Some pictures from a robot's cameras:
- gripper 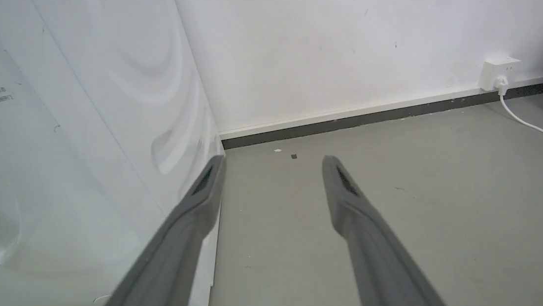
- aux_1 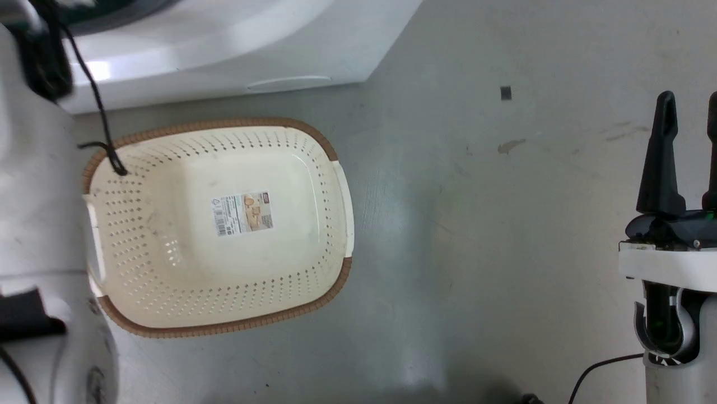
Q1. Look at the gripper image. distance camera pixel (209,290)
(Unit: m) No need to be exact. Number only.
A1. 0.45

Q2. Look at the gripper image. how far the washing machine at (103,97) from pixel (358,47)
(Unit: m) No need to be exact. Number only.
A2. 0.64

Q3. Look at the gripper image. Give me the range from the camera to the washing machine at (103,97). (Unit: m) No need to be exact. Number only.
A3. 0.25

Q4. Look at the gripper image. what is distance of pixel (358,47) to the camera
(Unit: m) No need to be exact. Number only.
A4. 0.67

